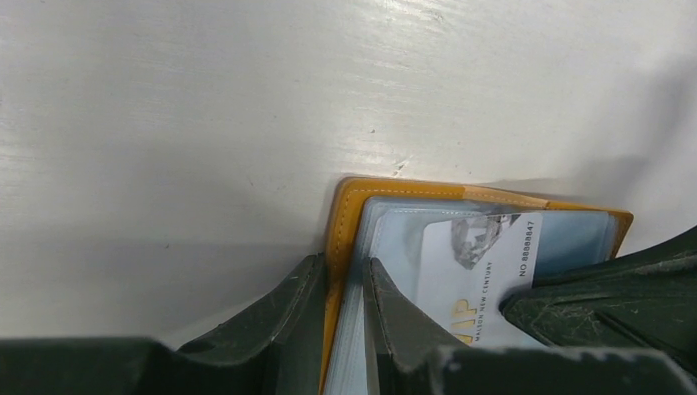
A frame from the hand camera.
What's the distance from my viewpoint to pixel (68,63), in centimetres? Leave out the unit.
9.6

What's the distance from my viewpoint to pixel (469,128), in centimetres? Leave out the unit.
16.4

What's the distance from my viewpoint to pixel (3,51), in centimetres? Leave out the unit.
9.0

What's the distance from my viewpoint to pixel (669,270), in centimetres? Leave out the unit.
16.5

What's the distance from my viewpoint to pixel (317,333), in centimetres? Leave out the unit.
12.5

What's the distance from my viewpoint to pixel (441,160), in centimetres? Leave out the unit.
16.3

